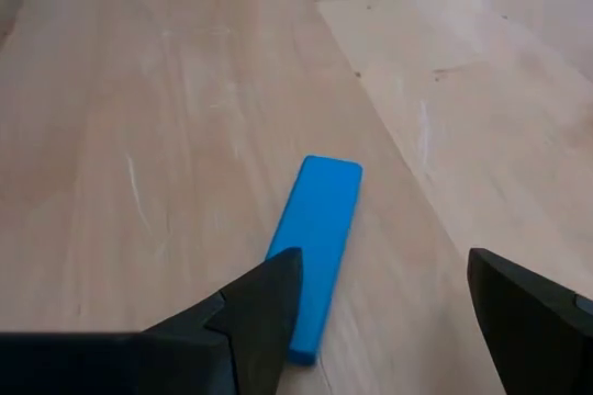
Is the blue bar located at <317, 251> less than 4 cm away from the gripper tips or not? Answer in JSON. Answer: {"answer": true}
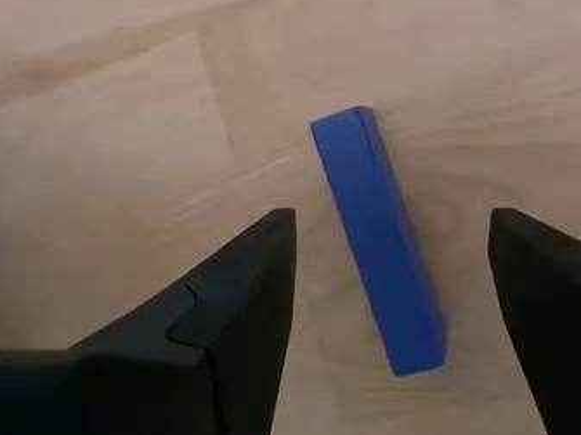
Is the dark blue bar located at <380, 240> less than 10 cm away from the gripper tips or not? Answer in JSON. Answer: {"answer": true}
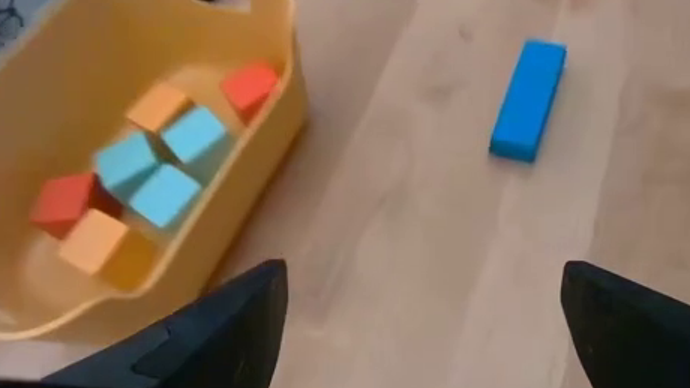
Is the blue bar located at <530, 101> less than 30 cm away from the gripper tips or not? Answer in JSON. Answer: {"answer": true}
